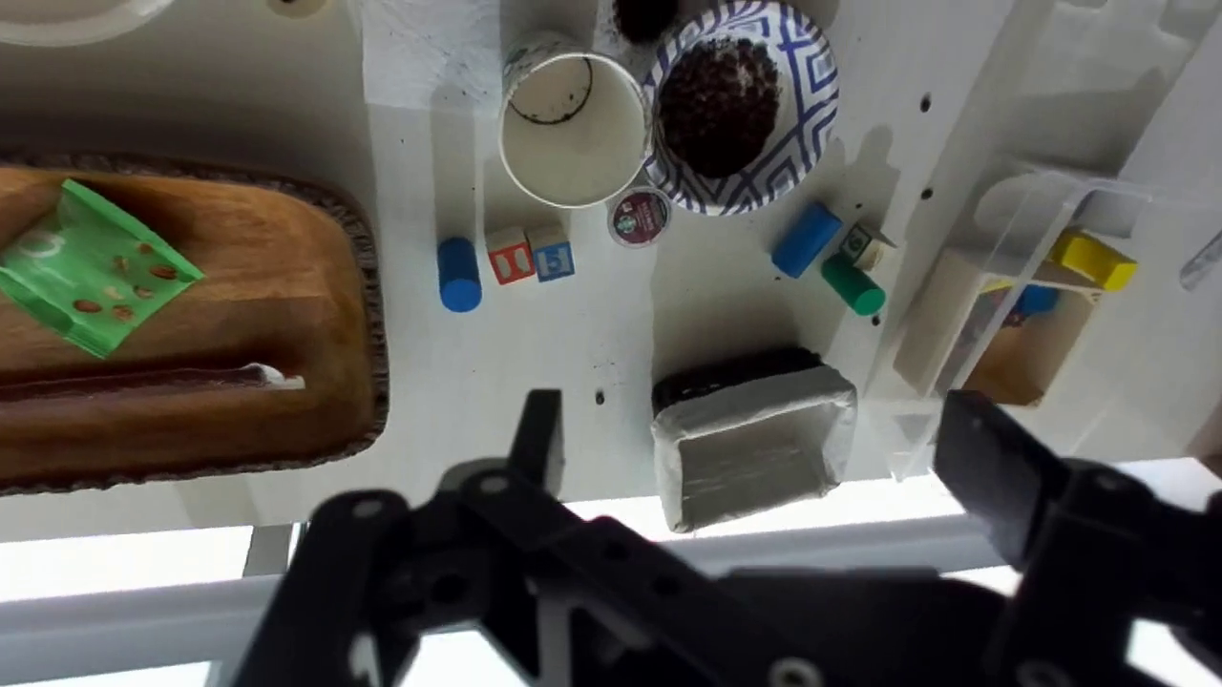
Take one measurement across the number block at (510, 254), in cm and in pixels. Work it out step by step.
Actual span ~ 4.0 cm
Edge pixels: (502, 230), (519, 279)
Apparent span = sqrt((519 - 502)**2 + (279 - 230)**2) = 52 px
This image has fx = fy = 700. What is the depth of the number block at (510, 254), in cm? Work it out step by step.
Distance from the camera = focal length * actual span / apparent span = 700 * 4.0 / 52 = 53.8 cm
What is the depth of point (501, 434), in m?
0.666
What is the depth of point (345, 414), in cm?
56.8
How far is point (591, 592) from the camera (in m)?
0.085
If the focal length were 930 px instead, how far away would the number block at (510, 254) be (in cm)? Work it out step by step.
Distance from the camera = focal length * actual span / apparent span = 930 * 4.0 / 52 = 71.5 cm
